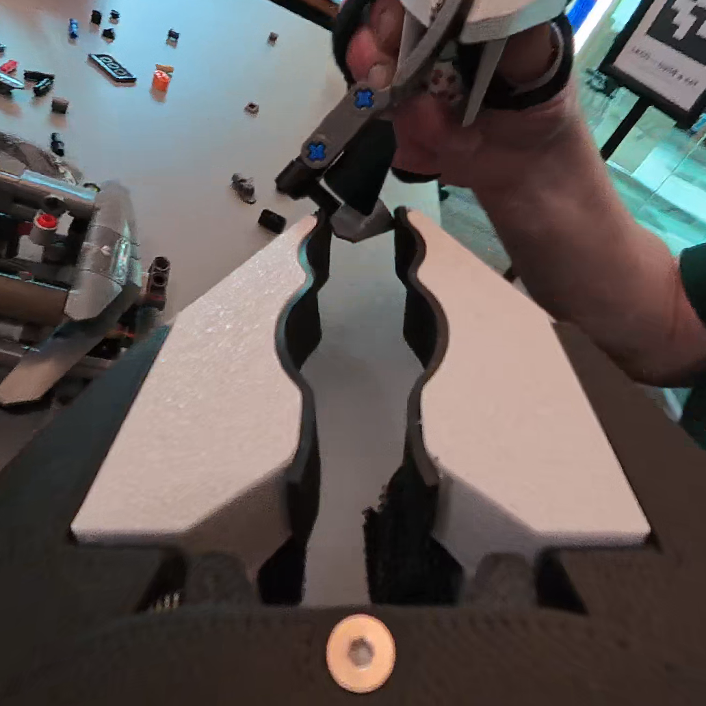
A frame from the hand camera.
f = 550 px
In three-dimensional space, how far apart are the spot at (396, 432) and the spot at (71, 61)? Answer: 32.3 cm
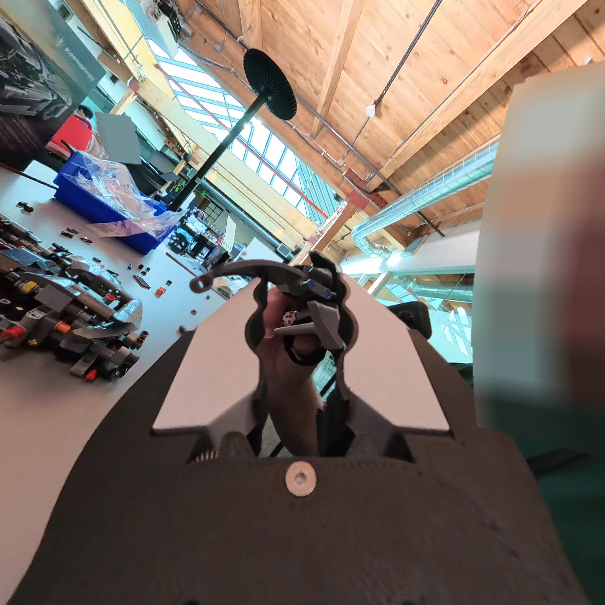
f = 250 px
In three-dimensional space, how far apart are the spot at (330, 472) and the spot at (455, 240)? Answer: 400.1 cm
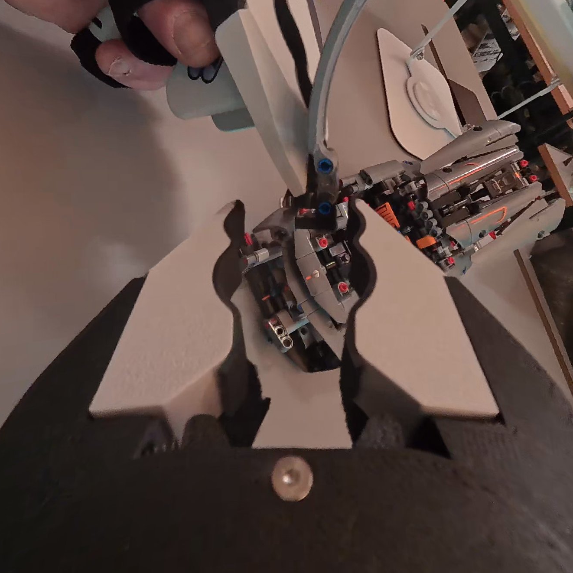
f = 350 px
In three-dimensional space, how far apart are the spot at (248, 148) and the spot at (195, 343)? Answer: 22.9 cm
